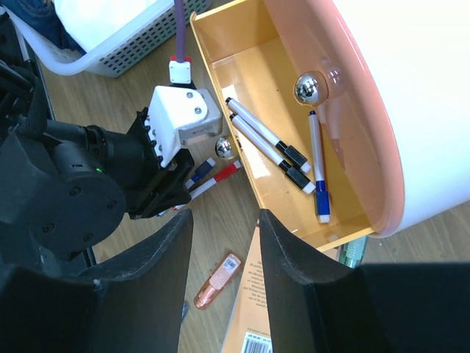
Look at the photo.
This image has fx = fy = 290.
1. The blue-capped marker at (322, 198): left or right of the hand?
right
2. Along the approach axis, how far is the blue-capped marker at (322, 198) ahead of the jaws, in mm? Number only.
81
